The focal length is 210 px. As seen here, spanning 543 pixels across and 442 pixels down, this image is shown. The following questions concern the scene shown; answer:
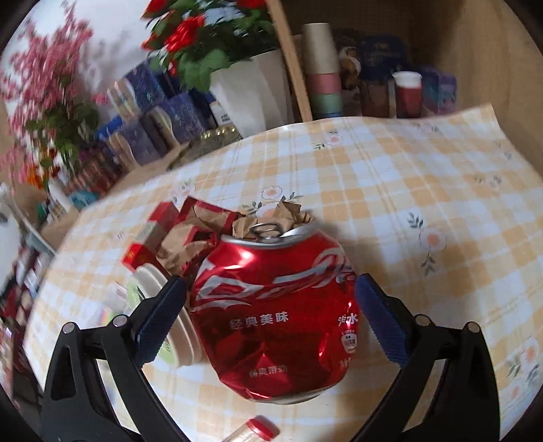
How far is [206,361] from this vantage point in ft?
0.472

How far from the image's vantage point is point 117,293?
22.3cm

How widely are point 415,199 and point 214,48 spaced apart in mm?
355

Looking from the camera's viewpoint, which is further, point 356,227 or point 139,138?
point 139,138

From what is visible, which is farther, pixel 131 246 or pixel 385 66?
pixel 385 66

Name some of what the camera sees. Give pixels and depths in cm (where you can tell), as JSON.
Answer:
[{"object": "crushed can", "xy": [275, 317], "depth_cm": 10.8}, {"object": "red box", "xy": [147, 245], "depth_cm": 18.8}, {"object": "counter", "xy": [425, 176], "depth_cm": 21.0}, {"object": "small red tube", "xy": [252, 433]}]

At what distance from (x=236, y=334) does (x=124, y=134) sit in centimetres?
74.4

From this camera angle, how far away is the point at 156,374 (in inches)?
5.48

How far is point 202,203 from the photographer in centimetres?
19.5

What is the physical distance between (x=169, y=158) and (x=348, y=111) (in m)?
0.528

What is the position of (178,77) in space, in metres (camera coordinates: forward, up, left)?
(0.504, 0.449, 0.292)

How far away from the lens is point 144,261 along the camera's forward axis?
18.2 cm

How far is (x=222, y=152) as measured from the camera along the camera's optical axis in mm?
400

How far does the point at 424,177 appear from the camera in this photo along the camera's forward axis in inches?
8.28

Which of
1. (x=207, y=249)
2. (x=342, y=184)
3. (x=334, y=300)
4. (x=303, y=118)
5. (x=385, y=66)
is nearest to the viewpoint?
(x=334, y=300)

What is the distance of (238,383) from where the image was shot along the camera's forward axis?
9.0 cm

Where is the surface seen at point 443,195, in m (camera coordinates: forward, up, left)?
(0.185, 0.029, -0.200)

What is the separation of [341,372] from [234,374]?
6.0cm
